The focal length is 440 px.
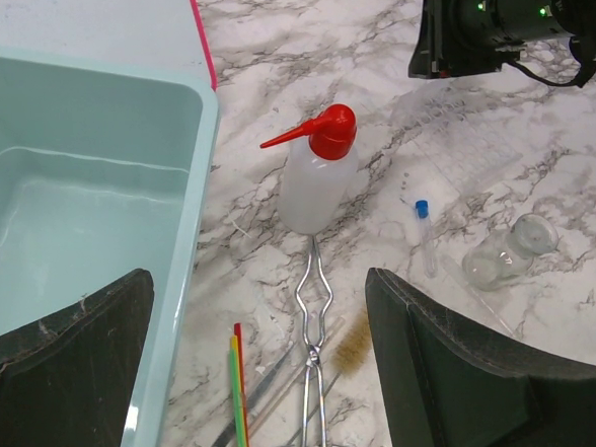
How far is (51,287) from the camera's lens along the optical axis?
372 millimetres

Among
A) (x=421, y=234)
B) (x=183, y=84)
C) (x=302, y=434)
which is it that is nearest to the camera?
(x=183, y=84)

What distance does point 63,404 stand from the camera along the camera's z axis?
8.4 cm

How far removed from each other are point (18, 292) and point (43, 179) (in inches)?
4.34

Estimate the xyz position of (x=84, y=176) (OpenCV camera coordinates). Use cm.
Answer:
(-20.2, -4.4, 40.8)

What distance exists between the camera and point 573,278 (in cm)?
46.9

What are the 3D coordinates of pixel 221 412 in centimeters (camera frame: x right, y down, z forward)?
(-6.2, 15.3, 35.3)

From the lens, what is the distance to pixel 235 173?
459 millimetres

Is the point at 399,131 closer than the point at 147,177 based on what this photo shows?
No

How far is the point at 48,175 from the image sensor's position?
0.407m

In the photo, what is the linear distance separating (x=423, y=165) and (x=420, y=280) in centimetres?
14.1

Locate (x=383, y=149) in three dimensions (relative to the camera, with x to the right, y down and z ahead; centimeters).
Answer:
(9.8, -8.5, 50.6)

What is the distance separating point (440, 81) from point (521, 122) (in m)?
0.114

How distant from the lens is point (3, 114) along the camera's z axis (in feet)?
1.130

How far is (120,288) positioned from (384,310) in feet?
0.246

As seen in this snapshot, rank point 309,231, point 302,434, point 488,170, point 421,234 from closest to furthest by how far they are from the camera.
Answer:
point 302,434 → point 309,231 → point 421,234 → point 488,170

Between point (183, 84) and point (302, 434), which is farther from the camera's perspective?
point (302, 434)

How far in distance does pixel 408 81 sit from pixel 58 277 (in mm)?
460

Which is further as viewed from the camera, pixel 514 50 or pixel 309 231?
pixel 309 231

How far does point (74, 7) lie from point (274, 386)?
14.75 inches

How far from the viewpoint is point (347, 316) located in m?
0.407

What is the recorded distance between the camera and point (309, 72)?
21.45 inches

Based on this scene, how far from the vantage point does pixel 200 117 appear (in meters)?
0.322
